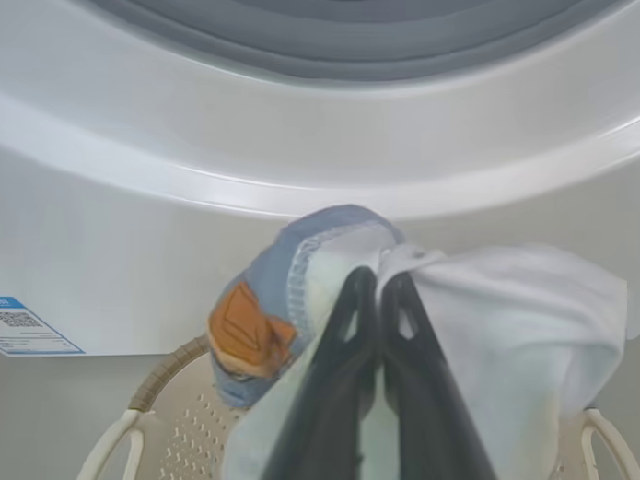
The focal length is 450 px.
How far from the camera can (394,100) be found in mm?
207

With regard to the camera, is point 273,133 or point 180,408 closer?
point 273,133

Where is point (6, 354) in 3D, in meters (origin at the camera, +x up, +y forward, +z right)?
(-0.093, 0.417, -0.257)

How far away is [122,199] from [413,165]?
5.86 inches

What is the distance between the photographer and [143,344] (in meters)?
0.407

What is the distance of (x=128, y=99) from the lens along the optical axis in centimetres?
21.0

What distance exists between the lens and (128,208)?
0.249 m

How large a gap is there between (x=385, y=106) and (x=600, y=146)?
11.3 cm

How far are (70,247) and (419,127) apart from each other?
20.7 centimetres

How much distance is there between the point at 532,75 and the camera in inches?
7.47

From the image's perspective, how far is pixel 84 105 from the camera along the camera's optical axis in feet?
0.695

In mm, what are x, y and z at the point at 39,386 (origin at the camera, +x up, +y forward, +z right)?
(-126, 437, -241)

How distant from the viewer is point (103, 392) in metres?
0.432

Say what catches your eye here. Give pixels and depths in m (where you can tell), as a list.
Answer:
- clothes [539, 319]
- washing machine [391, 145]: 0.229 m

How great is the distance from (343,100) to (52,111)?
0.424 ft

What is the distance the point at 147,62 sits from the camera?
0.638 feet

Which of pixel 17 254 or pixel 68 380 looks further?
pixel 68 380

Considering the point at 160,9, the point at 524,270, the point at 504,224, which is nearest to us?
the point at 524,270
